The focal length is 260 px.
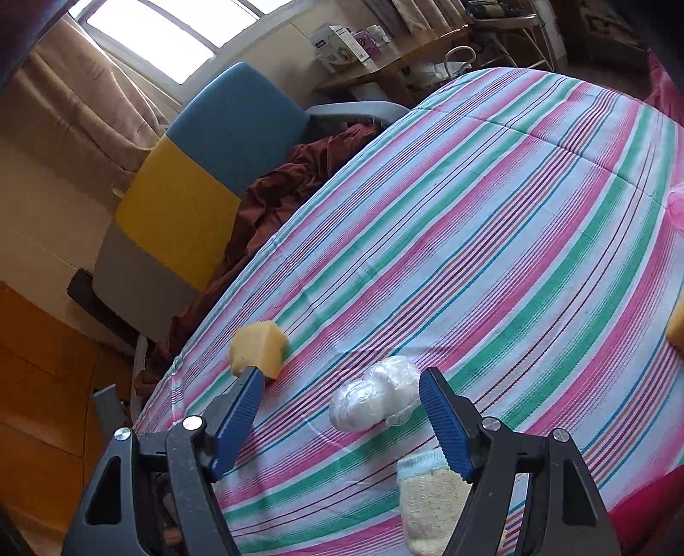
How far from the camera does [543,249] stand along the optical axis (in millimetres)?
156

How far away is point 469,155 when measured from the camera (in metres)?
0.239

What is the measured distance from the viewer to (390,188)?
29.2 cm

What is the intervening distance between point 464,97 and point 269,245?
0.405 m

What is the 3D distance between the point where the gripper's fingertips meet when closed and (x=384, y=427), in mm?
80

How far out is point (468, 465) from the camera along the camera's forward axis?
61 mm

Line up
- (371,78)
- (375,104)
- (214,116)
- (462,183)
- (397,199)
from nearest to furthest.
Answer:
1. (462,183)
2. (397,199)
3. (375,104)
4. (371,78)
5. (214,116)

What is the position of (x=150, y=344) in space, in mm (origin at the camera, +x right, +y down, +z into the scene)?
(-865, 205, 960)

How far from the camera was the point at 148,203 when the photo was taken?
0.703 meters

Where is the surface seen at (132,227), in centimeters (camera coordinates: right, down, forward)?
(-76.7, -26.6, 72.0)

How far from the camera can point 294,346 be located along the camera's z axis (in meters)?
0.271

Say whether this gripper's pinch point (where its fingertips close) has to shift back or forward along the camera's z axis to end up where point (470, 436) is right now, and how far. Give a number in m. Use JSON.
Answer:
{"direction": "back", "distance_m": 0.061}

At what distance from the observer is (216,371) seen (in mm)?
339

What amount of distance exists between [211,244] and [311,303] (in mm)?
729

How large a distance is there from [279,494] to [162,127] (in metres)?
1.200

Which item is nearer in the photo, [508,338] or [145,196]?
[508,338]

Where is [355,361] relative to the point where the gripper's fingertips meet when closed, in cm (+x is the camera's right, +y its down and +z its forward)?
(1.1, 1.6, 9.0)

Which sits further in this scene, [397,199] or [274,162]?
[274,162]

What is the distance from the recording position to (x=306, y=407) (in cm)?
22.6

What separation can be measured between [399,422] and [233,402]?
111mm

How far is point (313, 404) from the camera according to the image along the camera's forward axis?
0.222 m

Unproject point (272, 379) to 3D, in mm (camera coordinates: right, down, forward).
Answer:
(-71, 84, 262)

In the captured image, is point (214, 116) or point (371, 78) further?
point (214, 116)

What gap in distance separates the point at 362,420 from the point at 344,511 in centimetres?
9.1

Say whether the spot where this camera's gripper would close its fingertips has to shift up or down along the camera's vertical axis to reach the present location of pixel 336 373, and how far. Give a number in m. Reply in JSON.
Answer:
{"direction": "down", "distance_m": 0.028}

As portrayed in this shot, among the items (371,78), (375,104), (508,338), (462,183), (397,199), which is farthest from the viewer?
(371,78)

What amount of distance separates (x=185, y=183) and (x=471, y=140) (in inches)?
33.45
